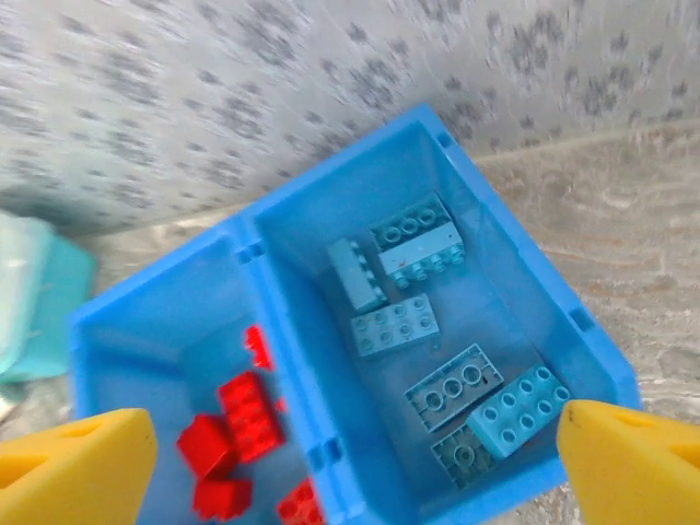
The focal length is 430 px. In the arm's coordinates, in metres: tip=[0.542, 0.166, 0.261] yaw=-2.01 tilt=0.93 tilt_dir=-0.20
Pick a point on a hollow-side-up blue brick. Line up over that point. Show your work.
Hollow-side-up blue brick: pixel (461, 453)
Going straight down, the gripper lands at: (455, 451)
Gap right in the picture ≈ 0.003 m
Gap up in the picture ≈ -0.001 m
Picture right, in the arm's axes = (cos(yaw), sin(yaw)) = (cos(-2.01), sin(-2.01)) = (-0.425, -0.905)
Picture up, in the arm's axes = (-sin(yaw), cos(yaw)) = (0.905, -0.425)
Move = gap right × picture right + gap up × picture up = 0.003 × (-0.425, -0.905) + (-0.001) × (0.905, -0.425) = (-0.002, -0.002) m
Goal = tip + move = (0.542, 0.166) + (-0.002, -0.002) = (0.540, 0.164) m
Distance to move = √((-0.002)² + (-0.002)²) = 0.003 m
Lined up before moving (within 0.02 m)? 0.003 < 0.02, so yes
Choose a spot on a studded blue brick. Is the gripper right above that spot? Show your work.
Studded blue brick: pixel (511, 416)
Going straight down, the gripper lands at: (455, 451)
Gap right in the picture ≈ 0.038 m
Gap up in the picture ≈ 0.019 m
Picture right, in the arm's axes = (cos(yaw), sin(yaw)) = (cos(-2.01), sin(-2.01)) = (-0.425, -0.905)
Picture up, in the arm's axes = (-sin(yaw), cos(yaw)) = (0.905, -0.425)
Move = gap right × picture right + gap up × picture up = 0.038 × (-0.425, -0.905) + 0.019 × (0.905, -0.425) = (0.001, -0.042) m
Goal = tip + move = (0.542, 0.166) + (0.001, -0.042) = (0.543, 0.124) m
Distance to move = √(0.001² + (-0.042)²) = 0.042 m
Lined up (within 0.02 m)? 0.042 ≥ 0.02, so no
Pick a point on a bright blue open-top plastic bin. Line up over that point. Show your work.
Bright blue open-top plastic bin: pixel (159, 339)
Going straight down, the gripper lands at: (455, 451)
Gap right in the picture ≈ -0.241 m
Gap up in the picture ≈ 0.094 m
Picture right, in the arm's axes = (cos(yaw), sin(yaw)) = (cos(-2.01), sin(-2.01)) = (-0.425, -0.905)
Picture up, in the arm's axes = (-sin(yaw), cos(yaw)) = (0.905, -0.425)
Move = gap right × picture right + gap up × picture up = -0.241 × (-0.425, -0.905) + 0.094 × (0.905, -0.425) = (0.187, 0.178) m
Goal = tip + move = (0.542, 0.166) + (0.187, 0.178) = (0.729, 0.344) m
Distance to move = √(0.187² + 0.178²) = 0.258 m
Lined up before moving (within 0.02 m)? 0.258 ≥ 0.02, so no
